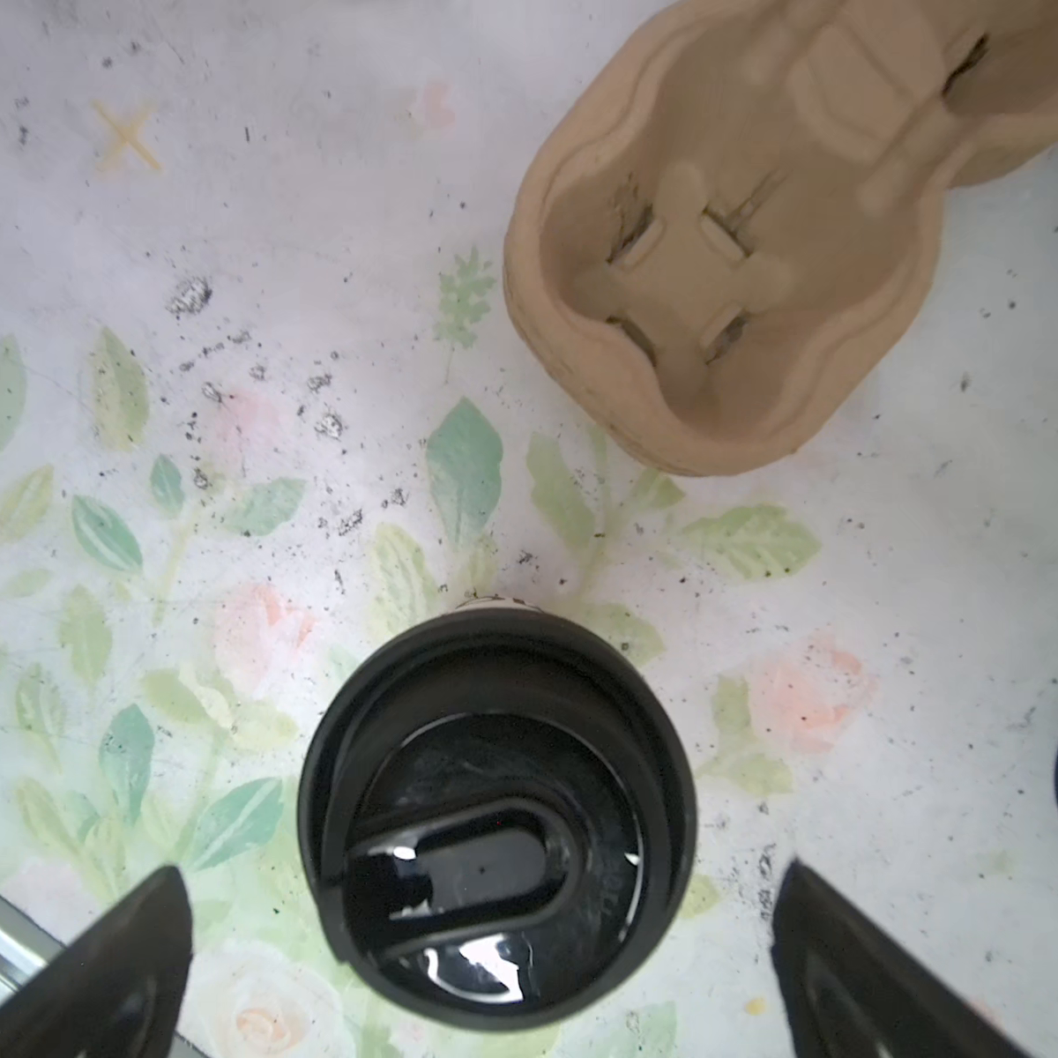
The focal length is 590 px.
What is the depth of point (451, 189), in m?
0.223
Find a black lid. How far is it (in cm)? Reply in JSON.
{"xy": [494, 799], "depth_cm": 11.6}
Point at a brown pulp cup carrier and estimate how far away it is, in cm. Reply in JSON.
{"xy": [729, 222], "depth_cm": 19.9}
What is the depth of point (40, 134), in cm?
22.5
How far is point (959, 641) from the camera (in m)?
0.234
